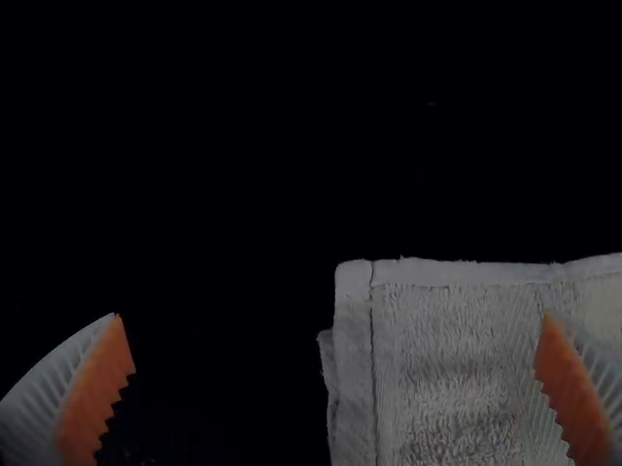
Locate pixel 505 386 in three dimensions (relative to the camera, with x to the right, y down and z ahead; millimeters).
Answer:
(62, 54, 185)

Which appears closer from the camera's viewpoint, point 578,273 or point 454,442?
point 454,442

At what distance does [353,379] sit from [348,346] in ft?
0.040

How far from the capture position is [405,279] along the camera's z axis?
0.195 meters

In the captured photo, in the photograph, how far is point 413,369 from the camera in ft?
0.603

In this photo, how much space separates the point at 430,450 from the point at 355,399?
0.033 m

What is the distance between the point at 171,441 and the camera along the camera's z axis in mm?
194

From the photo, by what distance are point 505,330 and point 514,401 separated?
0.028m

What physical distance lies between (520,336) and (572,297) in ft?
0.103

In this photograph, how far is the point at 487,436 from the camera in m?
0.178

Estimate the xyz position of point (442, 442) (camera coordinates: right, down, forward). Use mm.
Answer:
(37, 71, 176)

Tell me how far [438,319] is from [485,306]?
20 mm

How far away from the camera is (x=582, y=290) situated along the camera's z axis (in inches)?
7.99

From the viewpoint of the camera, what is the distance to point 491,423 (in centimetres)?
17.9

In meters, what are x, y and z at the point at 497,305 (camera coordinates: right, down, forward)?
(0.060, 0.024, 0.197)

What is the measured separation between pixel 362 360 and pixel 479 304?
50mm

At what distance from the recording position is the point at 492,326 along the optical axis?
7.60 inches

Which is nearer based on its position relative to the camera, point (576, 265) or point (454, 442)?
point (454, 442)

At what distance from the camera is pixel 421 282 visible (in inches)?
7.71

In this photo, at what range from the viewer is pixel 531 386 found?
187 mm
